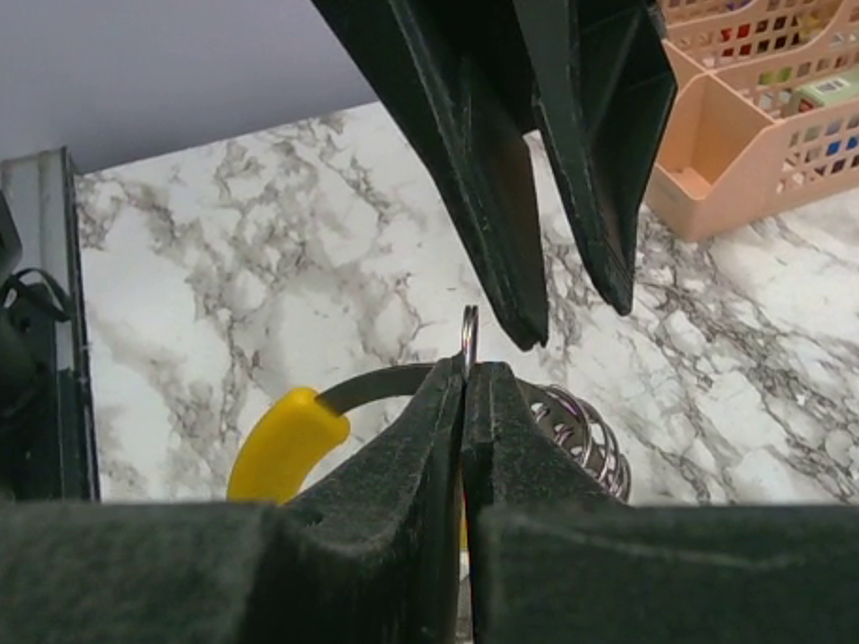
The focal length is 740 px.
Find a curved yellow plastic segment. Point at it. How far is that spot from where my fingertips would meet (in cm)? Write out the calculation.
Where the fingertips would meet: at (470, 373), depth ~ 14.9 cm
Curved yellow plastic segment: at (298, 430), depth ~ 16.5 cm
Forward = object depth - fingertip depth = 16.5 - 14.9 = 1.6 cm
Right of the fingertips ~ -3.9 cm
Down from the fingertips ~ 1.5 cm
Distance = sqrt(forward**2 + right**2 + down**2) = sqrt(1.6**2 + (-3.9)**2 + 1.5**2) = 4.5 cm
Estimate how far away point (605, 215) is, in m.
0.156
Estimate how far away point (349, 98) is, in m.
0.750
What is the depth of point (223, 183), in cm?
62.6
